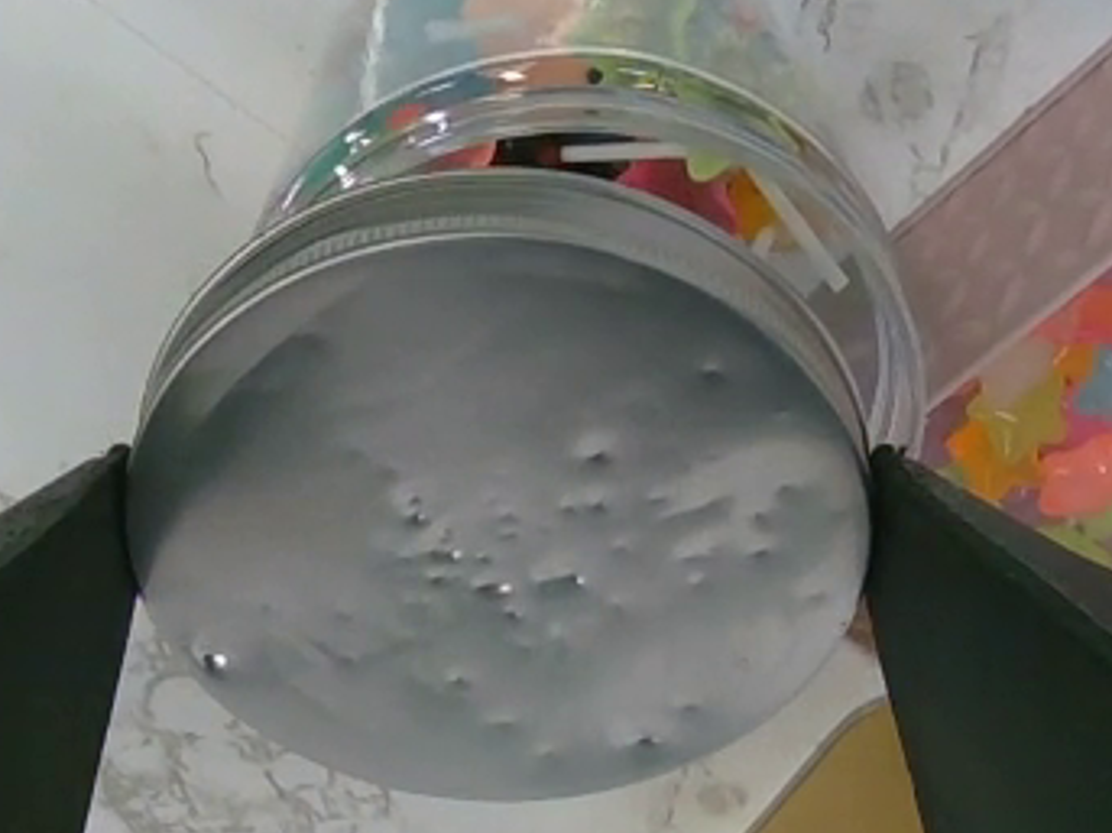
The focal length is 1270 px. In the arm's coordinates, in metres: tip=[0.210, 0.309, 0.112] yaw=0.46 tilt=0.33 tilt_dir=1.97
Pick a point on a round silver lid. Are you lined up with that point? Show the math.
Round silver lid: pixel (497, 497)
Spot straight below the gripper: (500, 497)
Gap right in the picture ≈ 0.000 m
Gap up in the picture ≈ 0.007 m
Picture right, in the arm's axes = (cos(yaw), sin(yaw)) = (cos(0.46), sin(0.46)) = (0.896, 0.444)
Picture up, in the arm's axes = (-sin(yaw), cos(yaw)) = (-0.444, 0.896)
Move = gap right * picture right + gap up * picture up = 0.000 * (0.896, 0.444) + 0.007 * (-0.444, 0.896) = (-0.003, 0.006) m
Target = tip + move = (0.210, 0.309) + (-0.003, 0.006) = (0.207, 0.315) m
Length of the move = sqrt((-0.003)^2 + 0.006^2) = 0.007 m
Lined up (within 0.02 m)? 0.007 < 0.02, so yes
